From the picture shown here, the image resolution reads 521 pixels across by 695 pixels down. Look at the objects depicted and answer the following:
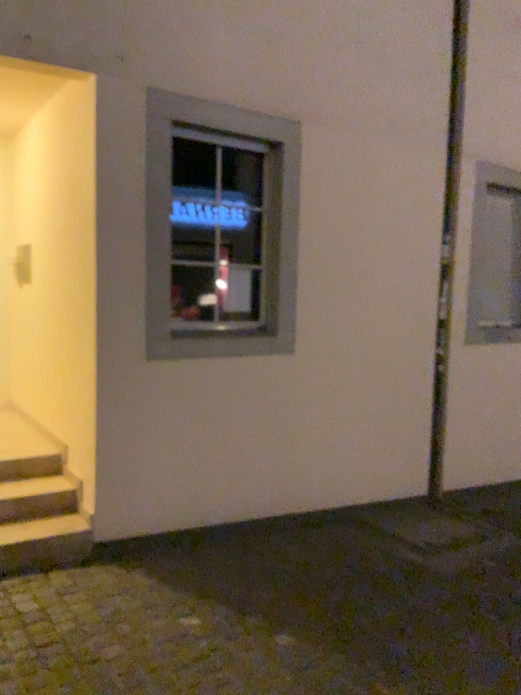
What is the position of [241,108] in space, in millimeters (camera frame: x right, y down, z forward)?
(-111, -1427, 3617)

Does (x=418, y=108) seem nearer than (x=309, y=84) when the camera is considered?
No

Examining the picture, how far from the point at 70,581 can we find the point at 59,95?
9.61 ft

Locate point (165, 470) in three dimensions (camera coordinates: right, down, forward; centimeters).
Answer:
(-56, 78, 352)

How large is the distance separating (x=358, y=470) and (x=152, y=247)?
7.55 feet

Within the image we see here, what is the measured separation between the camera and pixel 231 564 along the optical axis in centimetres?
333

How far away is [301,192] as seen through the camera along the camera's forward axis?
3930 mm

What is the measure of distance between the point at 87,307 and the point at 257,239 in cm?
120

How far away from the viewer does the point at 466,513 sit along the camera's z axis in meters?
4.81

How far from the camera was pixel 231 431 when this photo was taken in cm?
376

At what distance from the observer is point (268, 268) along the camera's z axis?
395 centimetres

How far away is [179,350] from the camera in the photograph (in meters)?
3.50

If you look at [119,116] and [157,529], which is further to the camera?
[157,529]

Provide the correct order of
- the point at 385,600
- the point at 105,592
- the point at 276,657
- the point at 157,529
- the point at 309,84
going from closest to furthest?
the point at 276,657 → the point at 105,592 → the point at 385,600 → the point at 157,529 → the point at 309,84

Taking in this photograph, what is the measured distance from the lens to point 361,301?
169 inches

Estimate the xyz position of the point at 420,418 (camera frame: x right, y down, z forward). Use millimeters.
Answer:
(1307, 634, 4750)

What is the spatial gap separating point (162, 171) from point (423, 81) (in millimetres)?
2340

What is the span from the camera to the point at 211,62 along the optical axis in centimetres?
347

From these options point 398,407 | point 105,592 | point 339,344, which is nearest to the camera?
point 105,592

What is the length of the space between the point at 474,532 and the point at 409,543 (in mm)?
678

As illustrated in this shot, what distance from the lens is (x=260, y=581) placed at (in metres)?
3.17

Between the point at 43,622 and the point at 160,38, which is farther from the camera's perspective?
the point at 160,38

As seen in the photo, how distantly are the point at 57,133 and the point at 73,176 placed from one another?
0.33 metres
